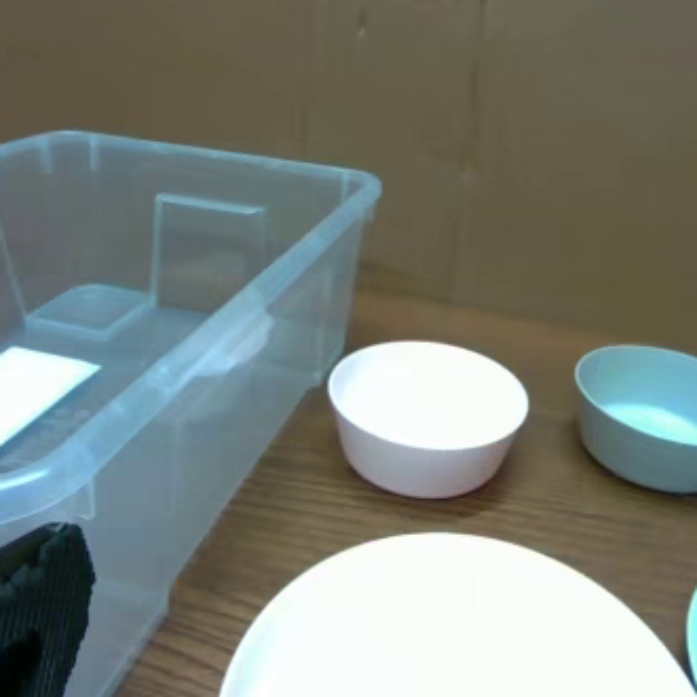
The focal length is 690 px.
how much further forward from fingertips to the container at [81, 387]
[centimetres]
31.8 centimetres more.

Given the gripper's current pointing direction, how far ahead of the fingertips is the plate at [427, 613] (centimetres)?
Around 14.9 centimetres forward.

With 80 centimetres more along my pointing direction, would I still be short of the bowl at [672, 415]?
nope

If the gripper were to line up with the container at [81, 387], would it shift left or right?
Left, I think.

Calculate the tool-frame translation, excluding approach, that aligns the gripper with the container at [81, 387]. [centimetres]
The gripper should go 21.7 centimetres left and 16.1 centimetres down.

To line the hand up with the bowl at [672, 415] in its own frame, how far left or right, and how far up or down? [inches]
The sideways and vertical offset from the gripper's axis to the bowl at [672, 415] is 7.4 inches right and 7.7 inches down.

